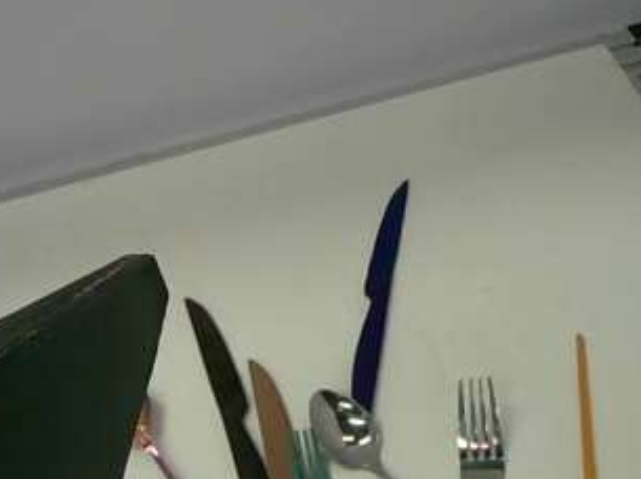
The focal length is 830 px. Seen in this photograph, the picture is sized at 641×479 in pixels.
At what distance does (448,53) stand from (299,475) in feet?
1.36

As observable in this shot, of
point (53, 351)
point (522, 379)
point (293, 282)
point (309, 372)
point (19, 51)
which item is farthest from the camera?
point (19, 51)

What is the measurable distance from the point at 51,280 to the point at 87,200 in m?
0.09

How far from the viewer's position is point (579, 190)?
0.61m

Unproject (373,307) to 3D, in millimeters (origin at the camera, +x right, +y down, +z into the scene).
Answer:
(38, 47, 583)

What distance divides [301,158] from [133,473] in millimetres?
292

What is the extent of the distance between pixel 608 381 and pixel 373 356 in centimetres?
15.1

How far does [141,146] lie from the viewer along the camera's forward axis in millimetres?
788

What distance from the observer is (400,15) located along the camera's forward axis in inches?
28.23

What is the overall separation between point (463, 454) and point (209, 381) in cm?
18.3

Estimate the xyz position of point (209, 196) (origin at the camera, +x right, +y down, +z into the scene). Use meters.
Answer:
(-0.092, -0.037, 0.713)

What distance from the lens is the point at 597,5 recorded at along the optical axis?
72.9cm

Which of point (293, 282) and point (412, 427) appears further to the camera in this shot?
point (293, 282)

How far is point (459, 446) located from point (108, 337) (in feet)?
1.30

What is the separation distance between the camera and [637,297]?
53.4 centimetres

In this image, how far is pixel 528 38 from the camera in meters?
0.75

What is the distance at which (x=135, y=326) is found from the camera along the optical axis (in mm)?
143

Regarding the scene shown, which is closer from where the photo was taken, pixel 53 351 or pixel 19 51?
pixel 53 351

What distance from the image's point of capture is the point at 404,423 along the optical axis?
0.52 m

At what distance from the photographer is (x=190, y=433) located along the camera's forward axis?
21.95 inches

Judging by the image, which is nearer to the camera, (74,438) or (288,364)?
(74,438)

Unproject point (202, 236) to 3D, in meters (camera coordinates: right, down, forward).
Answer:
(-0.093, -0.004, 0.681)

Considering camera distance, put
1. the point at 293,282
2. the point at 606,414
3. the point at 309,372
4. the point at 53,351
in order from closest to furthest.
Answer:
the point at 53,351
the point at 606,414
the point at 309,372
the point at 293,282
